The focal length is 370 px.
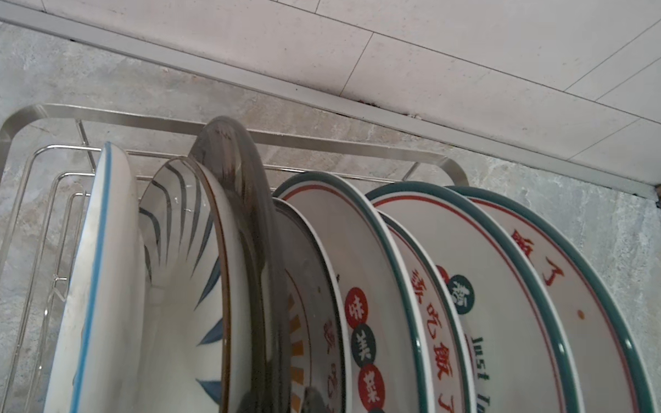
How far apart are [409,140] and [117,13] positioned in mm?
338

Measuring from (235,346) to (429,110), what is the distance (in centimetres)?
41.6

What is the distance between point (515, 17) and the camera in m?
0.352

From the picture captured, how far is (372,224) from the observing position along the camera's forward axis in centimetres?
14.5

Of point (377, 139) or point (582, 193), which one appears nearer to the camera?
point (377, 139)

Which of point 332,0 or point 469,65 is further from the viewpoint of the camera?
point 469,65

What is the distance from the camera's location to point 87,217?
116mm

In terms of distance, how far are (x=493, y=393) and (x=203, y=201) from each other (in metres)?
0.155

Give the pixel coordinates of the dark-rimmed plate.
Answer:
(239,188)

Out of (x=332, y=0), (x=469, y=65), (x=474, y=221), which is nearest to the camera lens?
(x=474, y=221)

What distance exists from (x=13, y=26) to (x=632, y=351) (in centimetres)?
49.9

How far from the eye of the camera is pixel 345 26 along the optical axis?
14.34 inches

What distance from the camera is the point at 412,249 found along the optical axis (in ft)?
0.592

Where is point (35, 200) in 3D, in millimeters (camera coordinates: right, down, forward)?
(-247, -5, 275)

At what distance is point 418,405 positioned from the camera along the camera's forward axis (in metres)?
0.122

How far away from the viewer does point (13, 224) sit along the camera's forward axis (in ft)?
0.850

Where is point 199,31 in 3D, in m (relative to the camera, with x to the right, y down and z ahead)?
(-0.140, -0.173, 0.370)

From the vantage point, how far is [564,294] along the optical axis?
0.188 metres
